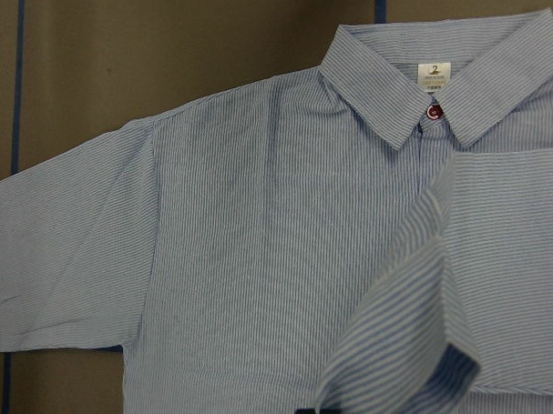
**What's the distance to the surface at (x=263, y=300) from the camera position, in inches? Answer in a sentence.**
The surface at (x=263, y=300) appears at a camera distance of 14.8 in.

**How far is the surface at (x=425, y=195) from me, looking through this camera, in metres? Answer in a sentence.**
The camera is separated from the surface at (x=425, y=195) by 0.341 m.

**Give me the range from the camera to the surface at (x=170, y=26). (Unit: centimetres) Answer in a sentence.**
Seen from the camera, the surface at (x=170, y=26) lies at a depth of 42.6 cm.

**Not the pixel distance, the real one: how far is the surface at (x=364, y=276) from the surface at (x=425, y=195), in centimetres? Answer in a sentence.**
Between the surface at (x=364, y=276) and the surface at (x=425, y=195), the distance is 8.4 cm.

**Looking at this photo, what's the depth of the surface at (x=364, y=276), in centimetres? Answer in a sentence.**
The camera is separated from the surface at (x=364, y=276) by 35.6 cm.

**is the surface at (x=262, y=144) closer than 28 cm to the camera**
no

